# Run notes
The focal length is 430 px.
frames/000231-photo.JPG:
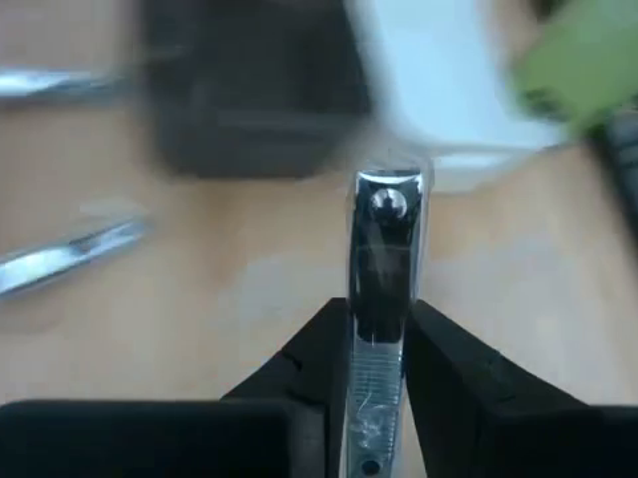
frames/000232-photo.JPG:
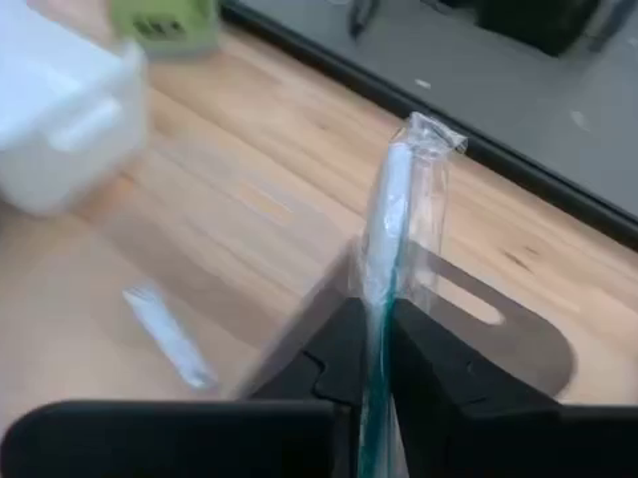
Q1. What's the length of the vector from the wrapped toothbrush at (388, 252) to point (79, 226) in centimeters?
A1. 29.7 centimeters

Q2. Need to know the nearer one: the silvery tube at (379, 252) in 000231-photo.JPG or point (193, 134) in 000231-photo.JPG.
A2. The silvery tube at (379, 252) in 000231-photo.JPG

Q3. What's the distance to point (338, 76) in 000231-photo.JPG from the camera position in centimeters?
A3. 27.4 centimeters

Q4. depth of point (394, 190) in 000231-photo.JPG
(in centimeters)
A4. 8.8 centimeters

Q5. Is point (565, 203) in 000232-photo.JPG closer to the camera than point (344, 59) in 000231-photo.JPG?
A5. No

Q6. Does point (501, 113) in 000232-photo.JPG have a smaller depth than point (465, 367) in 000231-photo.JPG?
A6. No

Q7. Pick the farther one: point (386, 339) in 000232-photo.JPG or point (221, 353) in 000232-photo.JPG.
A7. Point (221, 353) in 000232-photo.JPG

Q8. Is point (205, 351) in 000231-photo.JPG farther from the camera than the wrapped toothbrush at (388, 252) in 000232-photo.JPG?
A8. Yes

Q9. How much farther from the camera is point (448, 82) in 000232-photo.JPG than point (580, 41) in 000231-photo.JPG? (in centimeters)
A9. 157.1 centimeters

